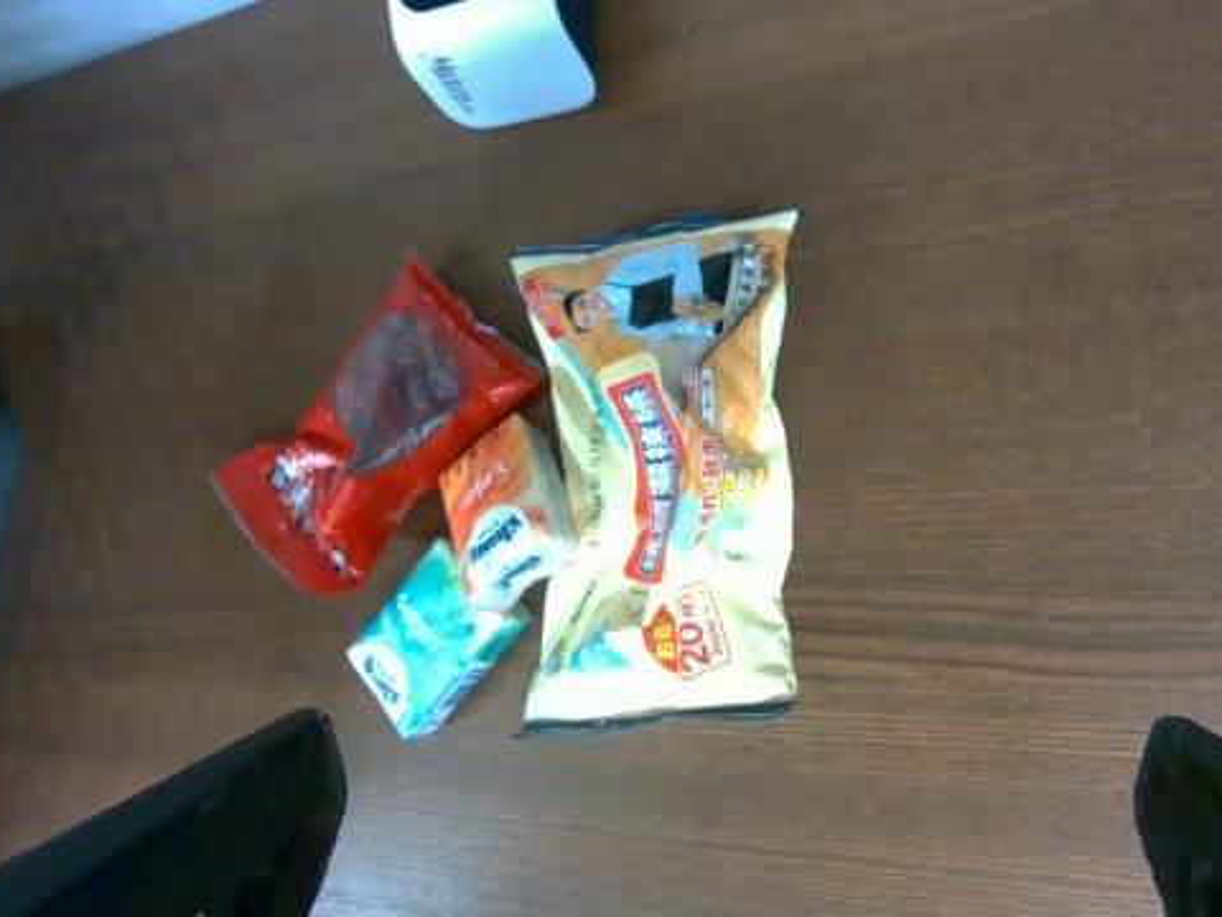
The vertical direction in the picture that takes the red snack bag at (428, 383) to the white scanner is up.
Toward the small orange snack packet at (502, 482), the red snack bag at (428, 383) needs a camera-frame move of 4.6 centimetres to the right, 4.5 centimetres down and 3.8 centimetres back.
